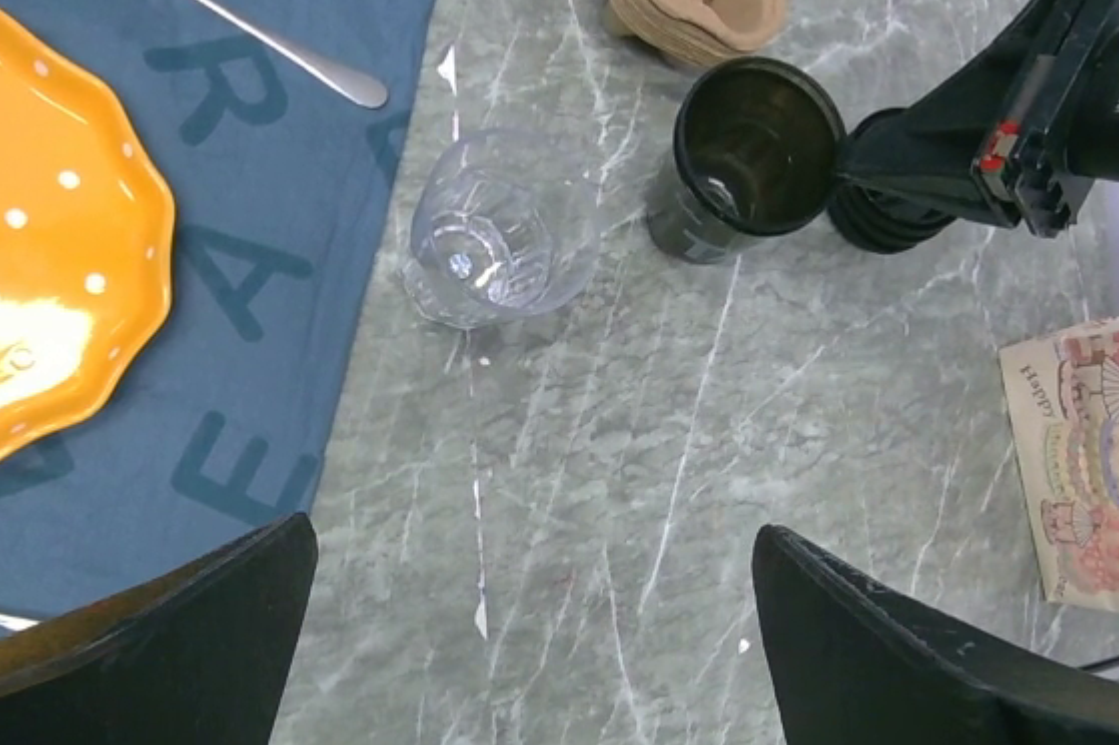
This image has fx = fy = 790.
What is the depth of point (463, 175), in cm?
43.0
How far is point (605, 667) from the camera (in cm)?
45.8
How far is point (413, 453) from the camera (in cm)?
41.5
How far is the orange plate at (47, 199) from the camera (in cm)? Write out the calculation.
Physical size ≈ 16.2 cm
Edge pixels: (49, 49), (49, 431)
Apparent size = 431 − 49 = 382 px
Distance from the camera = focal length × physical size / apparent size = 790 × 16.2 / 382 = 33.5 cm
